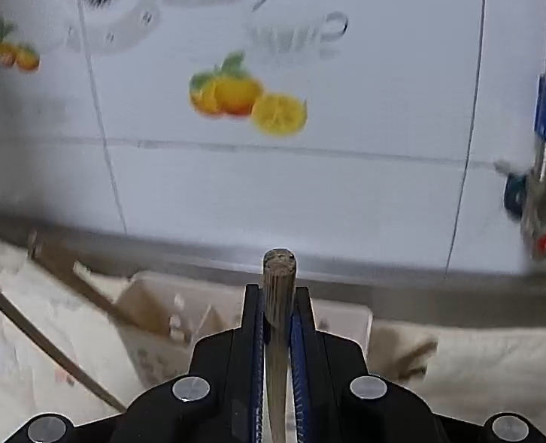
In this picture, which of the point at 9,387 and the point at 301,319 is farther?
the point at 9,387

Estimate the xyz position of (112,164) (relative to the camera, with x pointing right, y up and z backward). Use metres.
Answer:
(-0.160, 0.056, -0.440)

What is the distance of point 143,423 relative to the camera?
0.236ft

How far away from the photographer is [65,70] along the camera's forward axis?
39.1 centimetres

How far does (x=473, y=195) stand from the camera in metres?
0.37

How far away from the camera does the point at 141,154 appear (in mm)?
424

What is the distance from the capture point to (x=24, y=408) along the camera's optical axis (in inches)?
16.27

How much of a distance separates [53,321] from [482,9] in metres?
0.54

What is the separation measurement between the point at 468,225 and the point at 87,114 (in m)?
0.37

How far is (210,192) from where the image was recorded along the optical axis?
1.410 feet

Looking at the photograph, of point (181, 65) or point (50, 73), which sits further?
point (50, 73)

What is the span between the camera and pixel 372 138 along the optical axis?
1.183 ft

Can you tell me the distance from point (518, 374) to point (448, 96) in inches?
11.06

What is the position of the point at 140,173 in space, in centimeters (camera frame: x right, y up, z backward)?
(-12.9, 4.5, -43.8)

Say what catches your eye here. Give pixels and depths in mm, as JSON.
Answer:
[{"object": "cloth-covered worktop", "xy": [498, 365], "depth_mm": 403}]

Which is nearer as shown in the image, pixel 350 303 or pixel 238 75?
pixel 238 75

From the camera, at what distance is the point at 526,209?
31.3 centimetres

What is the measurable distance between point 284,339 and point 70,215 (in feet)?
1.46
